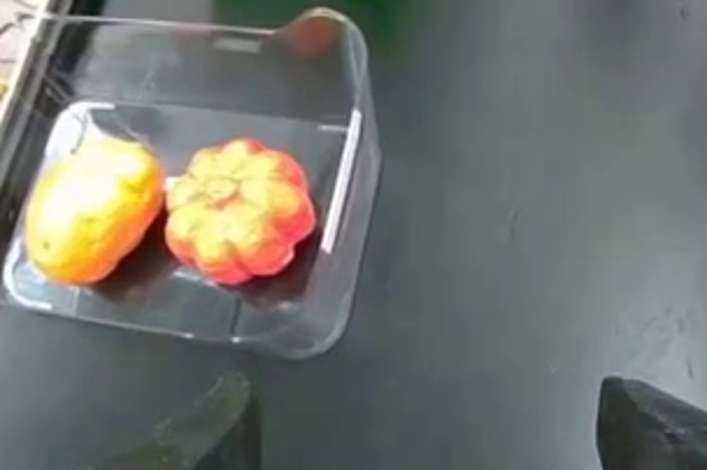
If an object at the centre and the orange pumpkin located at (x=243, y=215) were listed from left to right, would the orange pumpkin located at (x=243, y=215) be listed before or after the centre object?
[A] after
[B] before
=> B
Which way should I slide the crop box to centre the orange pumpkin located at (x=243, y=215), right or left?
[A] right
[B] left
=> B
